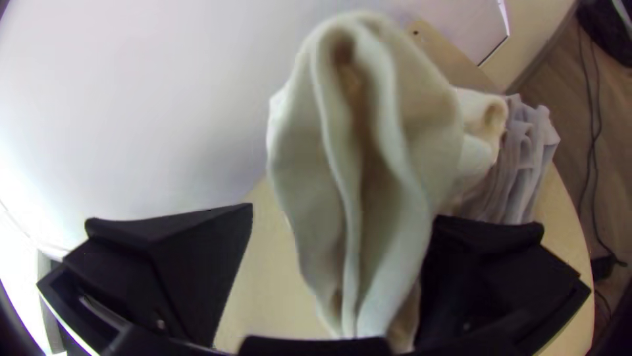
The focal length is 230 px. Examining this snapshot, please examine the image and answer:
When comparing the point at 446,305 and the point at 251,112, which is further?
the point at 251,112

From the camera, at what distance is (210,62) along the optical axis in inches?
12.53

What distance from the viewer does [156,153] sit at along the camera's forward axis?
428mm

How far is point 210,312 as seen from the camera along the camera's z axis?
0.063m

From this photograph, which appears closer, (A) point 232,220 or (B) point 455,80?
(A) point 232,220

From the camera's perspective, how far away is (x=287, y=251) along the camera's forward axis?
1.274ft

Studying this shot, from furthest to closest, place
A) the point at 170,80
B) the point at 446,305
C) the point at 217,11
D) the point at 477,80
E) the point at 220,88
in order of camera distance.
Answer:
the point at 220,88 → the point at 170,80 → the point at 217,11 → the point at 477,80 → the point at 446,305

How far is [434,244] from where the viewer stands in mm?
68

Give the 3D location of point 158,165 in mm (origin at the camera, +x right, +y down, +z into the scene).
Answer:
(-394, 36, 463)

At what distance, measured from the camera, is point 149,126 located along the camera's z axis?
1.201ft

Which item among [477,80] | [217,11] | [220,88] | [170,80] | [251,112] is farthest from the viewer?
[251,112]

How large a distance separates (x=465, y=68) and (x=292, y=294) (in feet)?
1.463

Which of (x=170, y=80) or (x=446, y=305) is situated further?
(x=170, y=80)

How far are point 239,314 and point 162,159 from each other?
480mm

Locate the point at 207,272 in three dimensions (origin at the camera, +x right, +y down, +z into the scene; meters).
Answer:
(-0.039, 0.043, 0.065)

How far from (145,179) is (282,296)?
46.2 cm

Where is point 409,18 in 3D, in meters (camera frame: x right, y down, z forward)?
(0.171, -0.244, 0.338)

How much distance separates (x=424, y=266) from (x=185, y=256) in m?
0.084

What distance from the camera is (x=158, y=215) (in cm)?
64.4

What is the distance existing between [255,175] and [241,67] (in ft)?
1.147

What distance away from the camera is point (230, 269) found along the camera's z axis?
0.083 metres

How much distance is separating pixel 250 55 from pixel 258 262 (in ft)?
1.405

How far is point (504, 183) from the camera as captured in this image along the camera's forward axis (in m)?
0.133
